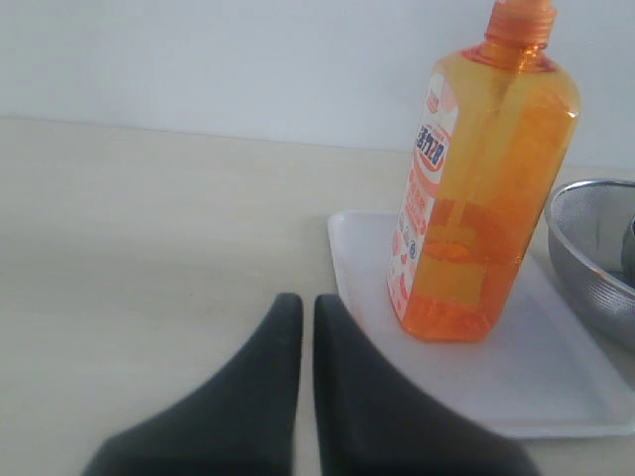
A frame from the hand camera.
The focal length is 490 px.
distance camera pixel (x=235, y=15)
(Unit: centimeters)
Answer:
56.7 cm.
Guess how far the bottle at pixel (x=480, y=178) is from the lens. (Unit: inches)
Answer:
11.4 in.
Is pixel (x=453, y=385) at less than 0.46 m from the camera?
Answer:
Yes.
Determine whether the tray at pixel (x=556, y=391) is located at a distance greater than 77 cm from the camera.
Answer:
No.
